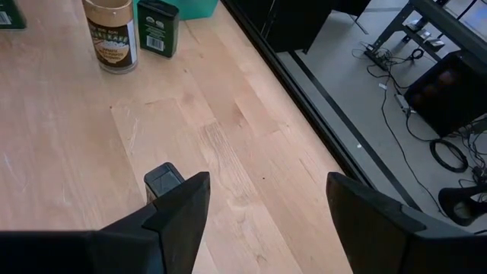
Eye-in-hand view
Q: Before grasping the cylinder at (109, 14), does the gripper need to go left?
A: yes
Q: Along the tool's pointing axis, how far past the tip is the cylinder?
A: 9.5 inches
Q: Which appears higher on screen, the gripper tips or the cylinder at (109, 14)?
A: the cylinder at (109, 14)
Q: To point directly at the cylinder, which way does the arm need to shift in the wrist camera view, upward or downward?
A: up
